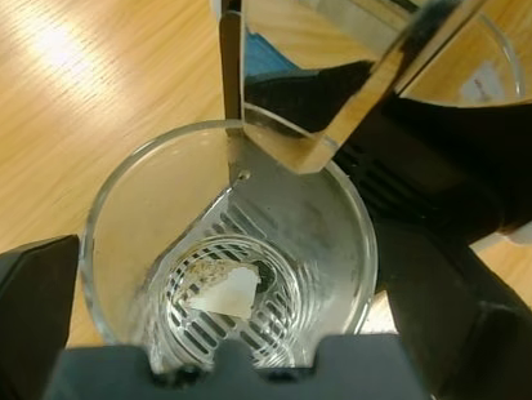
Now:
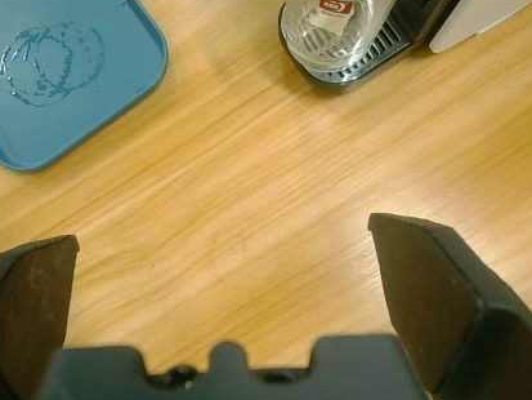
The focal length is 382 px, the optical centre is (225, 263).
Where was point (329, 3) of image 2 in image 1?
hidden
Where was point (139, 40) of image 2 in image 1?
out of view
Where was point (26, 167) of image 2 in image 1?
out of view
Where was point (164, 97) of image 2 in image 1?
out of view
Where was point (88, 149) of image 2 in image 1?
out of view
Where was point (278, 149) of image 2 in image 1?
out of view
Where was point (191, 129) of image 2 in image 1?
out of view
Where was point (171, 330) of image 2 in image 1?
out of view
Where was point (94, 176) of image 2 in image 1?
out of view
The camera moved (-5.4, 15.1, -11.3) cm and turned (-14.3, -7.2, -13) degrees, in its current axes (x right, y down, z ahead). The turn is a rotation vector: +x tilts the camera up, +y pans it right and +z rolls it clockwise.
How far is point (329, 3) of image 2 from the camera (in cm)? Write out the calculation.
In image 1: hidden, so can't triangulate
Depth ~ 21.2 cm
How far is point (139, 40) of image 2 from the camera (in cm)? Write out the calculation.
In image 1: out of view, so can't triangulate
Depth ~ 31.6 cm
